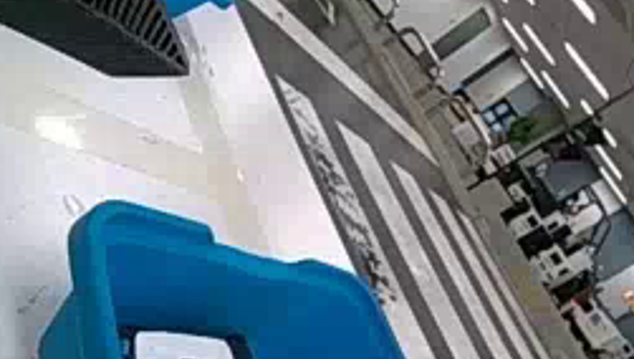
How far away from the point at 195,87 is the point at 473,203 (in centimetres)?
686.3

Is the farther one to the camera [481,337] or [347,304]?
[481,337]

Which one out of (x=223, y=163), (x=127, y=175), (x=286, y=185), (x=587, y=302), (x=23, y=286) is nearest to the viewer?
(x=23, y=286)

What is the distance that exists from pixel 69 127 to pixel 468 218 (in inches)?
255.55

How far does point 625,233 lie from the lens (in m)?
9.254

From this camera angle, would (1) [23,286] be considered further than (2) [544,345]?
No

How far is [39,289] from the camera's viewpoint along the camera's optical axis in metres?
0.279

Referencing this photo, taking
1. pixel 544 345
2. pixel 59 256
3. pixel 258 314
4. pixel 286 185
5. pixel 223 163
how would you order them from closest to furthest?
pixel 59 256
pixel 258 314
pixel 223 163
pixel 286 185
pixel 544 345

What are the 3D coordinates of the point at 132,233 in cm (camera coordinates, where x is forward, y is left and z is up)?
(24.8, 7.9, -2.4)

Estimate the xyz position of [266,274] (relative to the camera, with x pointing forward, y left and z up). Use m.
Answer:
(0.326, 0.029, -0.056)

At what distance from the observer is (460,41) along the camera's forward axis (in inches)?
328.48

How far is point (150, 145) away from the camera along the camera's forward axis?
0.440 metres

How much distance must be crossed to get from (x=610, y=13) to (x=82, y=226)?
6.452m

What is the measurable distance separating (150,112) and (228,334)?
210 mm

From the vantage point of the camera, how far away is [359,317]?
388 millimetres

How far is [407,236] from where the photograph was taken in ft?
12.678

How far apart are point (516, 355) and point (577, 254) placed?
533.3cm

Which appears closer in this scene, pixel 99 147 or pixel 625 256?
pixel 99 147

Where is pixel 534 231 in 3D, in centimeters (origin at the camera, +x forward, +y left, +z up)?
(891.9, -369.4, -87.4)

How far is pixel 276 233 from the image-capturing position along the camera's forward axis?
20.55 inches

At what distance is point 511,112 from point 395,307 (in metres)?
6.318

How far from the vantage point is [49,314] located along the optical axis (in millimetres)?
275

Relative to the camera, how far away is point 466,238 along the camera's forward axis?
18.700 feet
